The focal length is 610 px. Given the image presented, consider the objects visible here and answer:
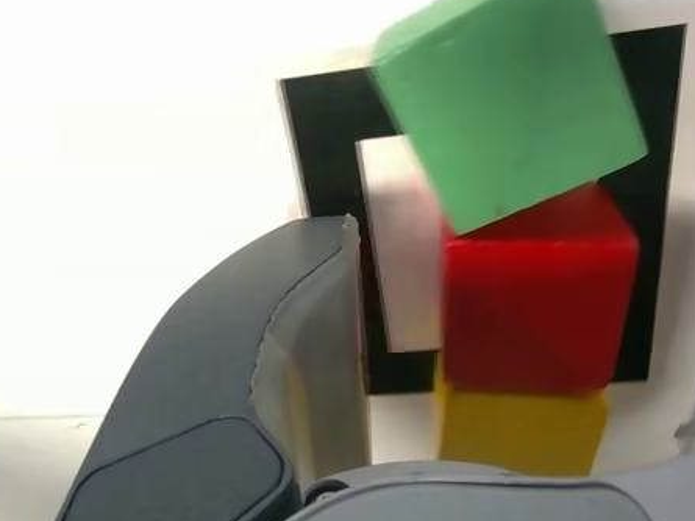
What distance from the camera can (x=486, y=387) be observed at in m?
0.147

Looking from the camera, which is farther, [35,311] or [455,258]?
[35,311]

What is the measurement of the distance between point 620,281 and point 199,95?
113 millimetres

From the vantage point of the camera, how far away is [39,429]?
0.759 feet

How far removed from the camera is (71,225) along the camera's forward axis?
0.185 m

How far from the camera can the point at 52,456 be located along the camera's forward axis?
23.8cm

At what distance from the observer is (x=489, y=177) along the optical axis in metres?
0.122

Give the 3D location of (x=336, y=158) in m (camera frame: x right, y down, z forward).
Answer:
(-0.003, -0.027, 0.165)

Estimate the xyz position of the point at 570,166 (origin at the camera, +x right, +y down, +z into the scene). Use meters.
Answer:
(0.044, -0.018, 0.119)

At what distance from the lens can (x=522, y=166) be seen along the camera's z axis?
4.73 inches

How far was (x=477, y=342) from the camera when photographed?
0.141 meters

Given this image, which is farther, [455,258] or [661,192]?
[661,192]

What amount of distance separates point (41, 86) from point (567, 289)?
0.145m

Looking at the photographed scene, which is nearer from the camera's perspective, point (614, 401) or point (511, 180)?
point (511, 180)

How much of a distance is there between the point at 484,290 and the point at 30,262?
0.144m

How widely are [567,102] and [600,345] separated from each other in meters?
0.057

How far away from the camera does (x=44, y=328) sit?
0.206 meters
